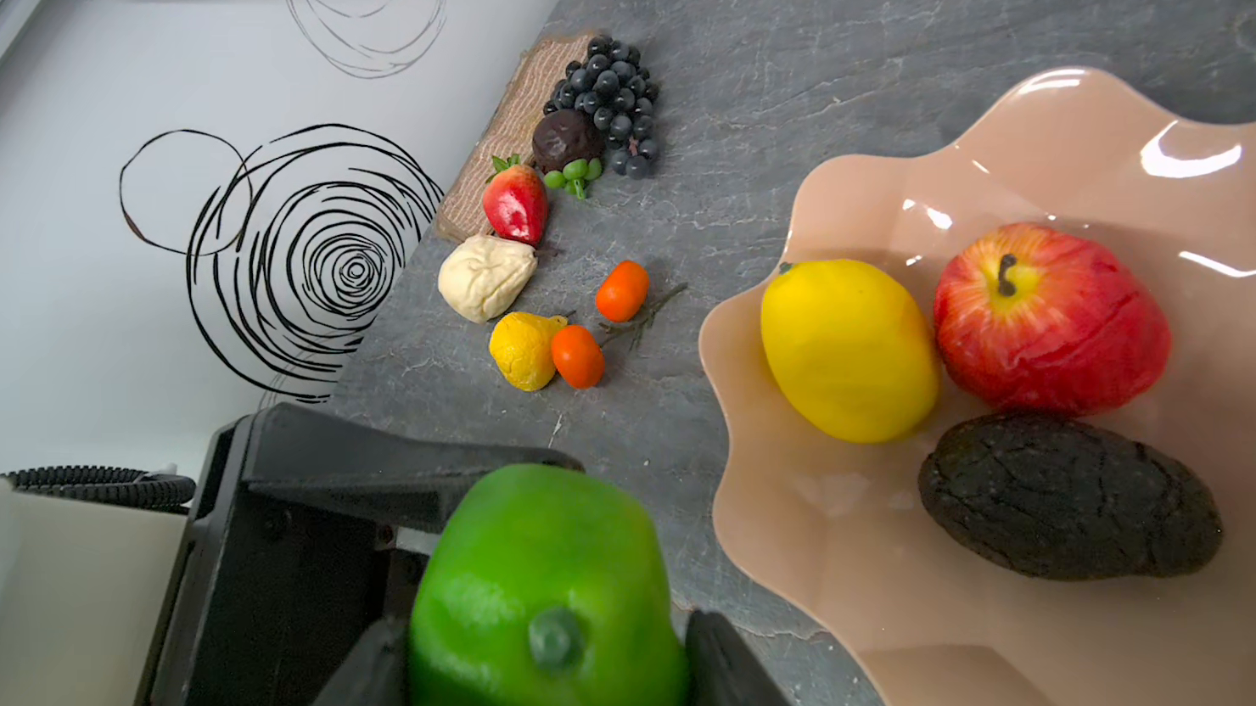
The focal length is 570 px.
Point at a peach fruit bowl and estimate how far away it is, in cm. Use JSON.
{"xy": [1071, 696], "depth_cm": 18.5}
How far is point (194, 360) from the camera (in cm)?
62.3
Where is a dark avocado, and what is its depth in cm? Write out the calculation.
Pixel: (1066, 495)
Opposite edges: (1047, 578), (1096, 427)
Span in the image = √((1096 − 1047)² + (578 − 427)²) = 159 px
Actual span ≈ 5.2 cm
Depth = focal length × actual span / span in the image = 570 × 5.2 / 159 = 18.6 cm
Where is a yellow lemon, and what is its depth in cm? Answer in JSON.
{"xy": [850, 350], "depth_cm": 23.6}
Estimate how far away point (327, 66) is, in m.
0.633
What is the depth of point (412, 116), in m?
0.703
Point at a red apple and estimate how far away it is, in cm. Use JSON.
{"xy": [1044, 316], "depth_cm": 20.6}
